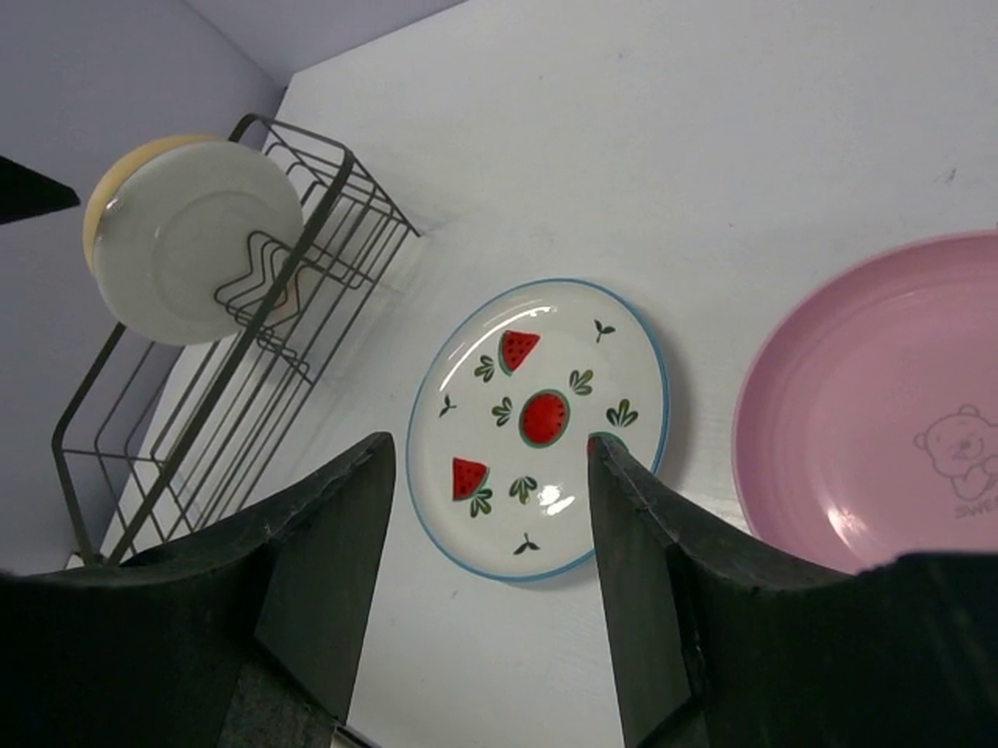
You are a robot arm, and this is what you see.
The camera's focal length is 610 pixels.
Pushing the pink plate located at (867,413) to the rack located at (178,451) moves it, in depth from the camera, farther
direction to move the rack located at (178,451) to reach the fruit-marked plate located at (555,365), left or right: right
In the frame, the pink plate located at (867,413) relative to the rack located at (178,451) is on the right.
